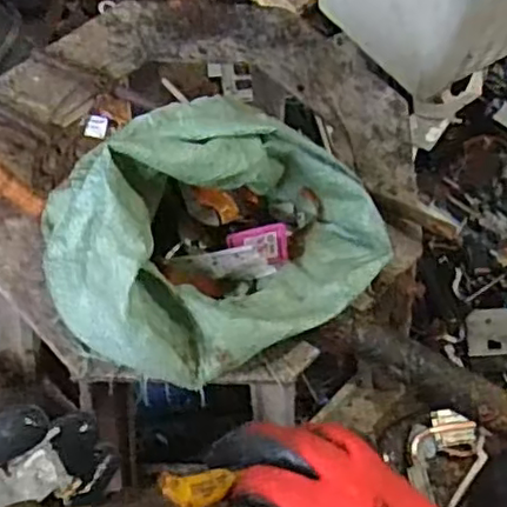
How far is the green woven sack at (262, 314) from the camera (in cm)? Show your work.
Edges: (61, 323), (347, 170)
Actual size ~ 22.9 cm
Apparent size = sqrt((347 - 61)**2 + (323 - 170)**2) = 324 px
Focal length ~ 720 px
Distance = focal length * actual size / apparent size = 720 * 22.9 / 324 = 50.9 cm
